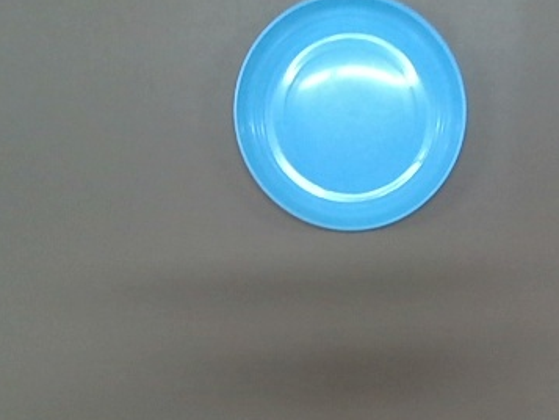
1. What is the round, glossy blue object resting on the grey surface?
A blue plate
2. How far apart, point to point, are the empty blue plate at pixel (349,108) and the surface at (295,351)? Use inches. Number only.
9.2
3. What's the depth of the empty blue plate at pixel (349,108) in this frame? Use inches. Number only.
21.3
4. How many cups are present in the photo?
There are no cups in the photo.
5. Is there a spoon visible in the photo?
No, there is no spoon visible.
6. Can you tell how far the surface at (323,265) is from the camera? Use inches. Number only.
22.2
7. Depth reading at the surface at (456,240)? Use inches. Number only.
21.6
